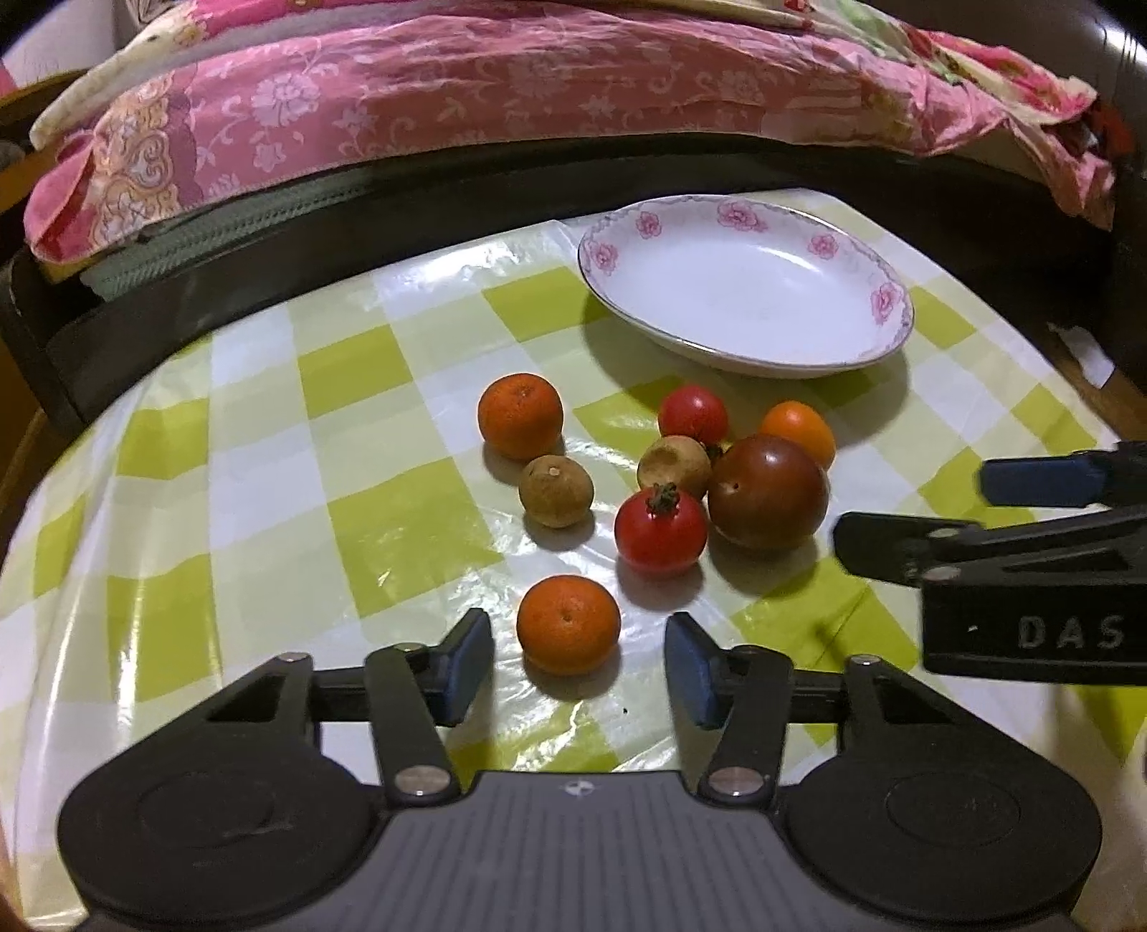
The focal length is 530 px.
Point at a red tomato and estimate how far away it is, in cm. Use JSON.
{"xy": [659, 529], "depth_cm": 16.3}
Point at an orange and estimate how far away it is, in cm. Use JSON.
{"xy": [567, 619], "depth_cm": 14.8}
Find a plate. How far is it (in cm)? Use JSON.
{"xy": [735, 282], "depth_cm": 28.4}
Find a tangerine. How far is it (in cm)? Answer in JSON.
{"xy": [794, 422], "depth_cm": 19.4}
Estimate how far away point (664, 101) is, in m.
0.31
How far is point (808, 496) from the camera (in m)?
0.17
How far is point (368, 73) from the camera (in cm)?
23.0
